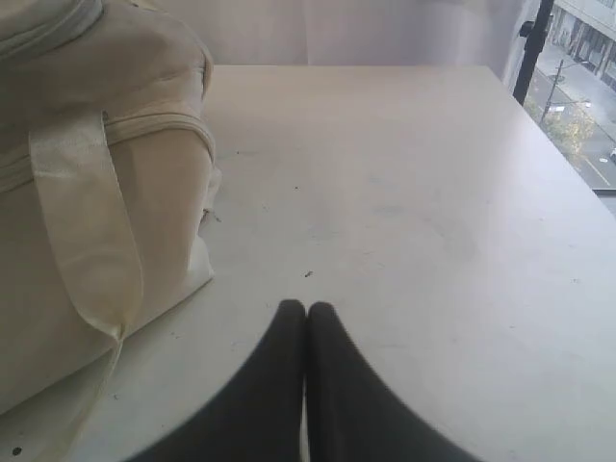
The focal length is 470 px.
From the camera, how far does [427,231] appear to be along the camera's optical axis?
39.1 centimetres

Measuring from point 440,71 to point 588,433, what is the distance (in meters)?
0.527

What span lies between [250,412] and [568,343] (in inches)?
11.58

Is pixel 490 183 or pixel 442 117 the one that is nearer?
pixel 490 183

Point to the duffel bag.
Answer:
(78, 192)

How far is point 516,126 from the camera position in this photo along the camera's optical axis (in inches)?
21.24

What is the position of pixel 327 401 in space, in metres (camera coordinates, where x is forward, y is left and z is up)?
(0.075, -0.003, -0.030)

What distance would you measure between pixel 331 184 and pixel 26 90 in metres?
0.270

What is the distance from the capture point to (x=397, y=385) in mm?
278

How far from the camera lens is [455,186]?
1.459 ft

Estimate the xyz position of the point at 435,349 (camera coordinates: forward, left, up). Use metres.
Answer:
(0.298, -0.081, -0.087)

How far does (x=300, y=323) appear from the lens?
0.103m

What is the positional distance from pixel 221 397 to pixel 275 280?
0.273 metres

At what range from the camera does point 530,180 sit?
17.76 inches

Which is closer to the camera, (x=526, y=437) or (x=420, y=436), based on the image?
(x=420, y=436)

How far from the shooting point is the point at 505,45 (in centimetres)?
75.6

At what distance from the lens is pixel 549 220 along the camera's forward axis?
402 mm

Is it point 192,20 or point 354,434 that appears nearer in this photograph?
point 354,434
